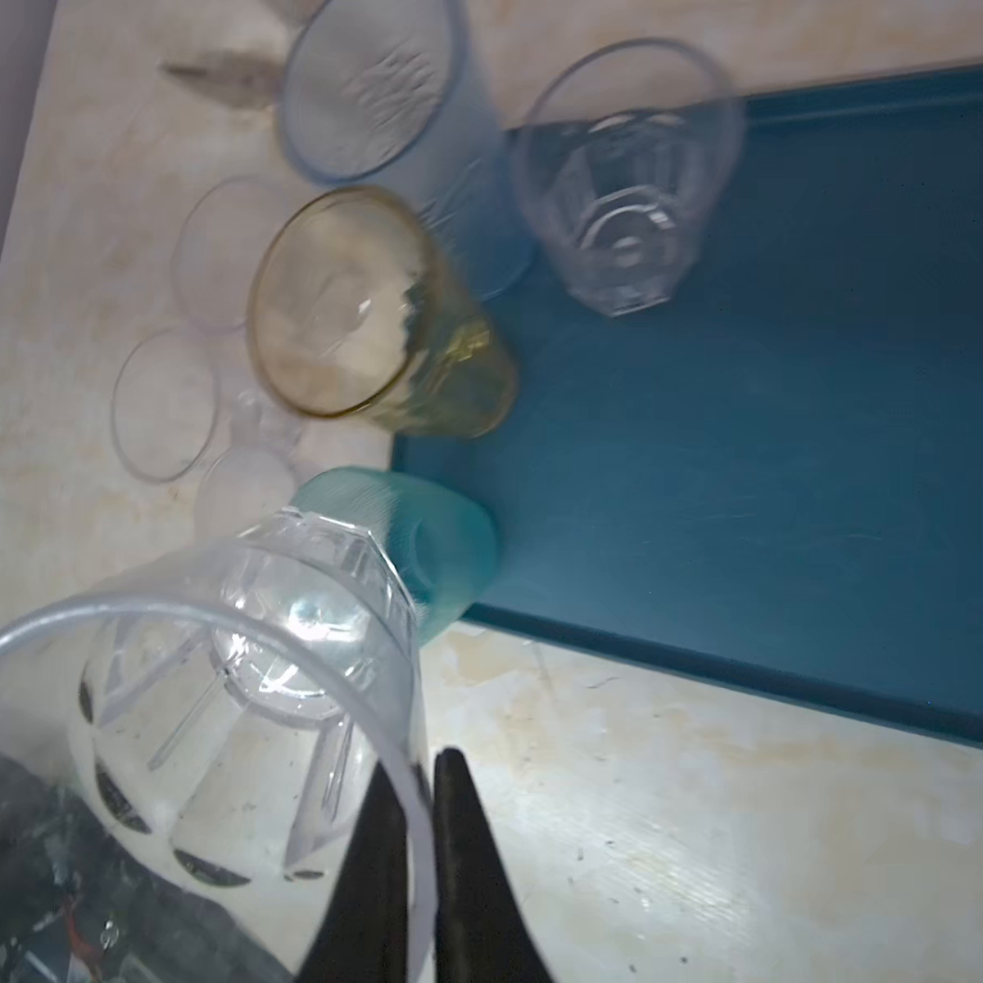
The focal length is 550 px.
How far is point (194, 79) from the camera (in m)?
0.456
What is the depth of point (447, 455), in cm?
33.3
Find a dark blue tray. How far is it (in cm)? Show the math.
Pixel: (860, 486)
Edge pixels: (810, 89), (810, 704)
Span in the image = 704 - 89 = 615 px
Physical span ≈ 28.0 cm
Depth = focal length × physical span / span in the image = 550 × 28.0 / 615 = 25.0 cm
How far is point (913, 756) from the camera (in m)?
0.241
